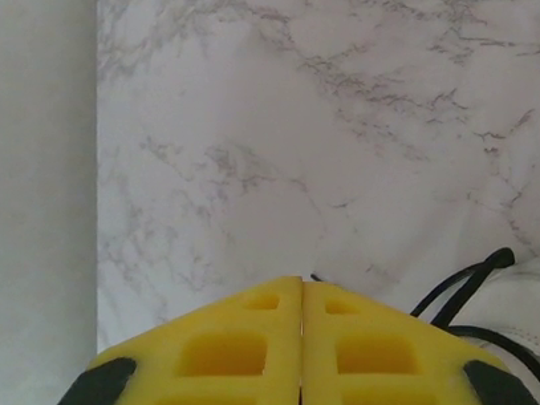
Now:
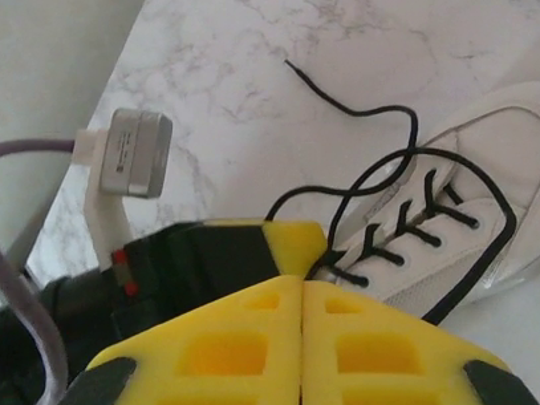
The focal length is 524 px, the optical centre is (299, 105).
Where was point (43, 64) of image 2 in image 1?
[37, 257]
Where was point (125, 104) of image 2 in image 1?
[115, 274]
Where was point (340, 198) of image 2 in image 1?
hidden
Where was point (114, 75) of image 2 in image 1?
[99, 245]
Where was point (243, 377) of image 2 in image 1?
on the gripper
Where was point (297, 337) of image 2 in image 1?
on the gripper
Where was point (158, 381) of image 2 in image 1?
on the gripper
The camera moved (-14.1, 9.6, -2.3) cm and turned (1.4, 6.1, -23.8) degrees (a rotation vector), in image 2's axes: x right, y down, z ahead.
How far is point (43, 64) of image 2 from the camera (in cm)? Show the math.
Same point in image 1: (37, 257)
Lens distortion: small
Corrected for the turn = (37, 257) rotated by (-1.4, -6.1, 23.8) degrees = (-83, 142)
Disparity in x = -83 - 43 = -126 px
Pixels from centre = -83 - 299 = -382 px
Depth = (focal length * move right - pixels from centre * move ahead) / disparity = (524 * (-14.1) - (-382) * (-2.3)) / (-126) = (-7388.4 - 878.6) / (-126) = -8267 / (-126) = 65.6 cm
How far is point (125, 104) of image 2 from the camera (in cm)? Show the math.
Same point in image 1: (115, 274)
Lens distortion: small
Corrected for the turn = (115, 274) rotated by (-1.4, -6.1, 23.8) degrees = (-10, 191)
Disparity in x = -10 - 125 = -135 px
Pixels from centre = -10 - 299 = -309 px
Depth = (focal length * move right - pixels from centre * move ahead) / disparity = (524 * (-14.1) - (-309) * (-2.3)) / (-135) = (-7388.4 - 710.7) / (-135) = -8099.1 / (-135) = 60.0 cm
